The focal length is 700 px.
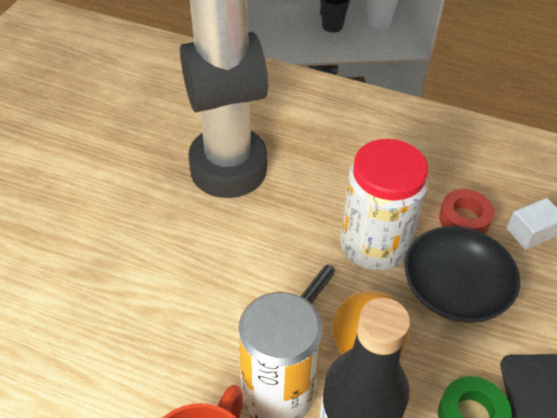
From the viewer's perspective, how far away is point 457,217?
2.466ft

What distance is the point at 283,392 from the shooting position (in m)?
0.563

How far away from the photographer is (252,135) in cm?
80.3

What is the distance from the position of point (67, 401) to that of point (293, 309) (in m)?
0.235

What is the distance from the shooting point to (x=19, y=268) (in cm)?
72.2

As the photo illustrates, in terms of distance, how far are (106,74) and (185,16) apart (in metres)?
1.755

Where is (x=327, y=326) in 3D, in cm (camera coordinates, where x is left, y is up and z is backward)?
(-4.8, -11.4, -68.5)

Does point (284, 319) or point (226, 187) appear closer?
point (284, 319)

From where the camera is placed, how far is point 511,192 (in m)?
0.802

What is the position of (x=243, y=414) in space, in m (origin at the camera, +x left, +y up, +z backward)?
(0.031, -0.184, -0.626)

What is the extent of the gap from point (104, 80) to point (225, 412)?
537 mm

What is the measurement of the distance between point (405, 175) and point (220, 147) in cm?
20.9

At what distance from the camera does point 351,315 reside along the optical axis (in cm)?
62.4

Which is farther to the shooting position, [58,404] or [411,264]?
[411,264]

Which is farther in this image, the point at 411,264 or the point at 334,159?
the point at 334,159

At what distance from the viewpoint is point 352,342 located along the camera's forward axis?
0.619 meters

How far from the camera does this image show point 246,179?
0.768 m
